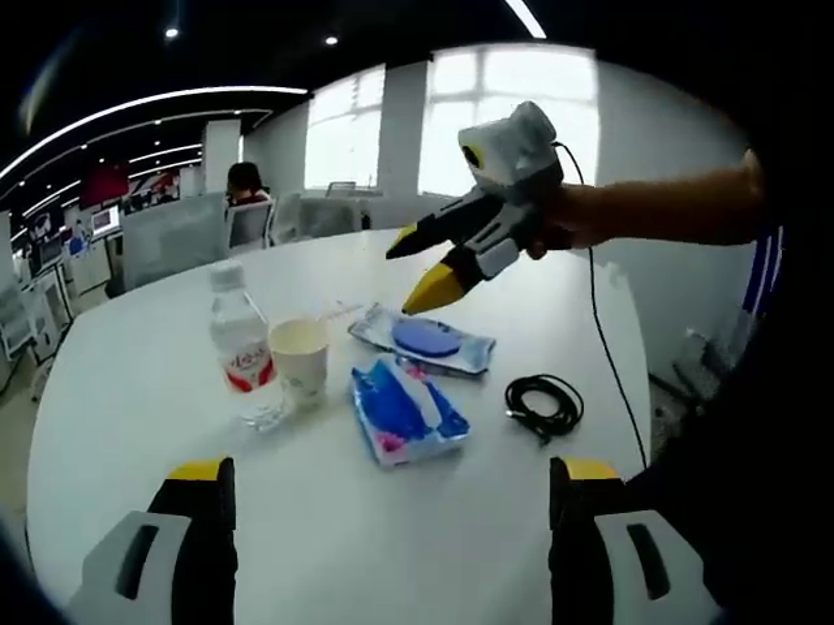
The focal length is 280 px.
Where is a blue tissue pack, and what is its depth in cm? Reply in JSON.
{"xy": [409, 423], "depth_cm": 26.8}
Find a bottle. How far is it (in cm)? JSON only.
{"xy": [239, 324], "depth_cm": 20.7}
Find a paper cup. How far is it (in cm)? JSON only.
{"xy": [300, 339], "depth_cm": 29.3}
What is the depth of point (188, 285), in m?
0.62
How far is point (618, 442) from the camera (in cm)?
26.0
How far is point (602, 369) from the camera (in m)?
0.39
